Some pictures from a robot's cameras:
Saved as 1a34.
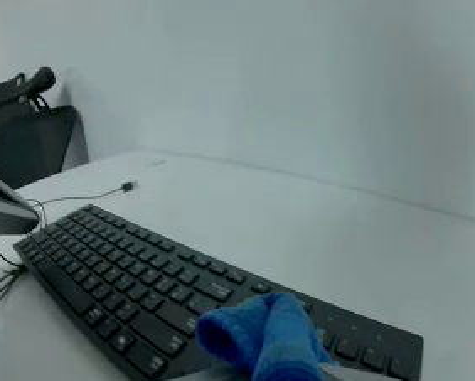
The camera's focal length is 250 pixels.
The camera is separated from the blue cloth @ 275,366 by 7.0 cm.
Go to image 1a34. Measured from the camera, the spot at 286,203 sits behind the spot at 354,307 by 22.0 cm.
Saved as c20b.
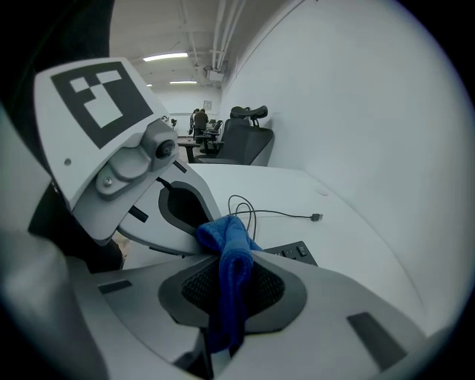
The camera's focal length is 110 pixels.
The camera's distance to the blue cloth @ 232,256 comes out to 7.7 cm.
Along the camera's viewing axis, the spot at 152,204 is 7.9 cm out.
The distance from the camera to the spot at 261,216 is 22.9 cm.
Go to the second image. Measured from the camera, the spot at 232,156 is 105.6 cm away.
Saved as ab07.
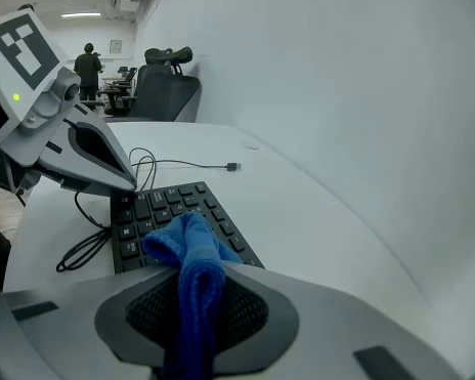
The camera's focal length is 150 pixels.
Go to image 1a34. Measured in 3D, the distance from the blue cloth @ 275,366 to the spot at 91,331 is 19.4 cm.
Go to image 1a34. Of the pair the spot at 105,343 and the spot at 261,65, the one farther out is the spot at 261,65.
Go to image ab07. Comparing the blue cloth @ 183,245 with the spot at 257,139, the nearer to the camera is the blue cloth @ 183,245.
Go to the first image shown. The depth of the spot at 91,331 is 19.1 cm.
